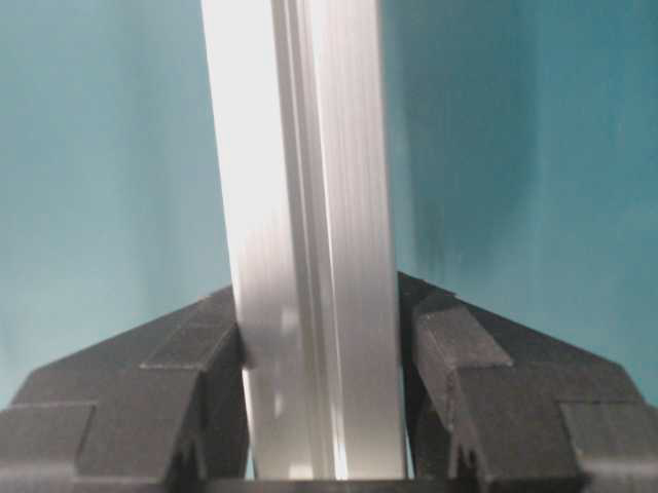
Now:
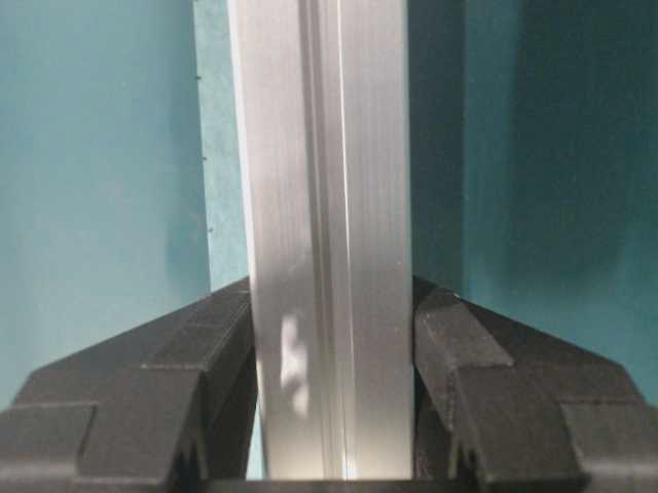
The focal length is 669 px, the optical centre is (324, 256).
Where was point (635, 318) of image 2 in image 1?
[545, 193]
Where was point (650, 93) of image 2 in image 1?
[537, 53]
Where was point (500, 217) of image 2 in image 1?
[454, 134]
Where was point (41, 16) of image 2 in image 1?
[182, 34]
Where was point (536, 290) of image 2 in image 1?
[480, 178]
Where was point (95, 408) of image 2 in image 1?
on the gripper
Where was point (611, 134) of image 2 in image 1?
[516, 78]
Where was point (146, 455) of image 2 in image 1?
on the gripper
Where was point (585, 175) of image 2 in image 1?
[503, 104]
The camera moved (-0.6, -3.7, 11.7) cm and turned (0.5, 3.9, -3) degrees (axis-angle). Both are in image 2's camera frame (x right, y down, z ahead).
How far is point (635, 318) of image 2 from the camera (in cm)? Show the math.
In image 1: (545, 193)
Lens distortion: small
With the camera's turn undone = (545, 193) rotated by (-0.5, -3.9, 3) degrees = (498, 210)
Shift in x = 498 - 635 = -137 px
Pixels from centre = 498 - 324 = 174 px
Depth = (focal length * move right - pixels from centre * move ahead) / shift = (669 * (-0.6) - 174 * 11.7) / (-137) = (-401.4 - 2035.8) / (-137) = -2437.2 / (-137) = 17.8 cm
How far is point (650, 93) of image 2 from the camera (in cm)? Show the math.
In image 1: (537, 53)
Lens distortion: small
With the camera's turn undone = (537, 53) rotated by (-0.5, -3.9, 3) degrees = (497, 73)
Shift in x = 497 - 650 = -153 px
Pixels from centre = 497 - 324 = 173 px
Depth = (focal length * move right - pixels from centre * move ahead) / shift = (669 * (-0.6) - 173 * 11.7) / (-153) = (-401.4 - 2024.1) / (-153) = -2425.5 / (-153) = 15.9 cm
